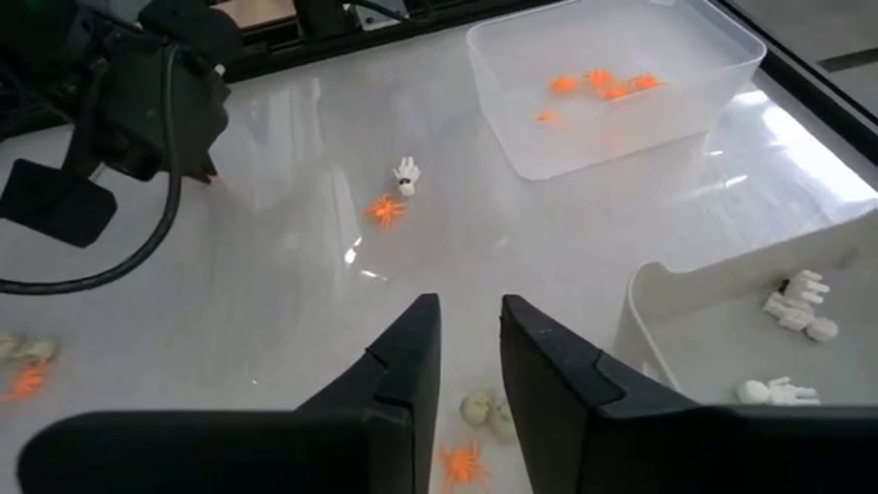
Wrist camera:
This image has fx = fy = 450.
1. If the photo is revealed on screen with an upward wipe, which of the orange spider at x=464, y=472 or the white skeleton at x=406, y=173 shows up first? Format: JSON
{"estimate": "the orange spider"}
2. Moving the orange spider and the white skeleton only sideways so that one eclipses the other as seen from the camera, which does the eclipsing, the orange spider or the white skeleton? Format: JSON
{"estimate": "the orange spider"}
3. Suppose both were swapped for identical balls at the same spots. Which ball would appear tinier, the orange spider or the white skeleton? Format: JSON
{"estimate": "the white skeleton"}
